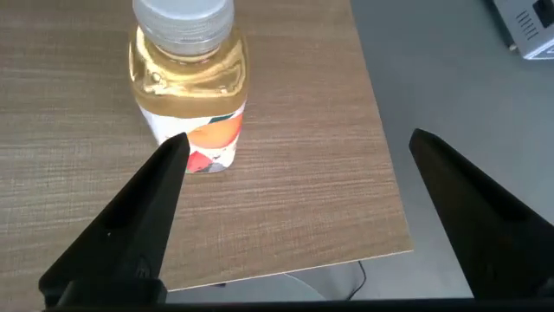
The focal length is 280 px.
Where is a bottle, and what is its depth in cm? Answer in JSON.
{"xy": [187, 46], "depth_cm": 12.7}
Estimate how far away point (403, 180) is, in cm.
117.5
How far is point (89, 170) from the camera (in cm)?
24.4
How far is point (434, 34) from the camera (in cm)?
153.6
